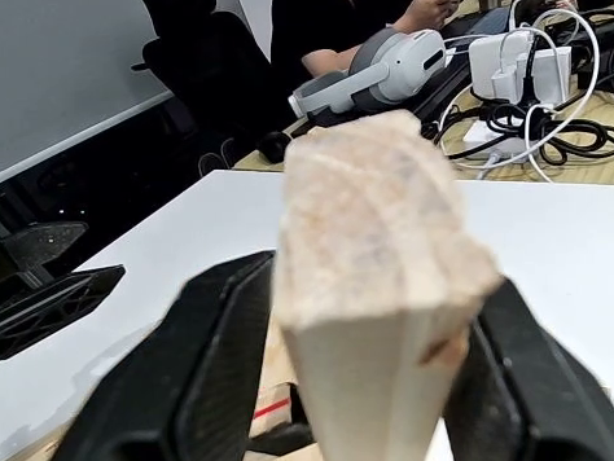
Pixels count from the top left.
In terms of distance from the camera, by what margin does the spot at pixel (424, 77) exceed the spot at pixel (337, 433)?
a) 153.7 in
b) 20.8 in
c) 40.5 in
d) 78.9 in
b
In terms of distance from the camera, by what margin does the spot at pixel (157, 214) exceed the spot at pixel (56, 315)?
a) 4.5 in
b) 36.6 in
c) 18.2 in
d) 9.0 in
c
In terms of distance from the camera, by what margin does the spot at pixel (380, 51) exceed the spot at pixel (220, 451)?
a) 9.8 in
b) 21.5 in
b
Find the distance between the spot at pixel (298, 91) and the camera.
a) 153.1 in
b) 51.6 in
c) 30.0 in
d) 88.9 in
c
